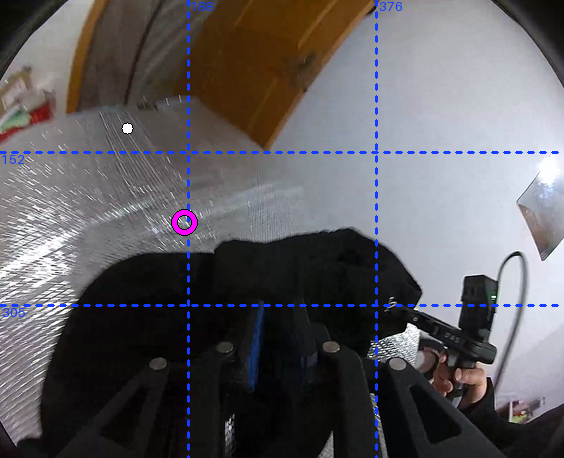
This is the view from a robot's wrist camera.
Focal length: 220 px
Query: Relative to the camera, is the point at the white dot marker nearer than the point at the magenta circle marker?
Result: No
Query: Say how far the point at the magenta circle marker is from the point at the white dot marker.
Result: Looks like 22.5 cm.
